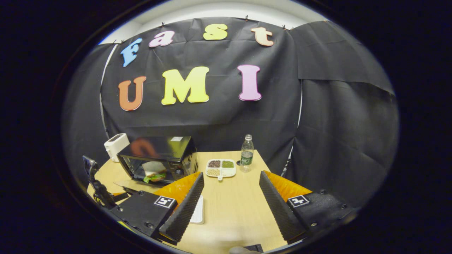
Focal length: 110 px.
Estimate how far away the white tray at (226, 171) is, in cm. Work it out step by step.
True size ≈ 15.8 cm
Edge pixels: (205, 169), (236, 170)
Apparent size = √((236 − 205)² + (170 − 169)²) = 31 px
Depth = focal length × true size ÷ apparent size = 110 × 15.8 ÷ 31 = 56.1 cm
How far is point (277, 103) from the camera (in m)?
0.78
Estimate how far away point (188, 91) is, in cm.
71.3
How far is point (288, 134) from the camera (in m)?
0.85
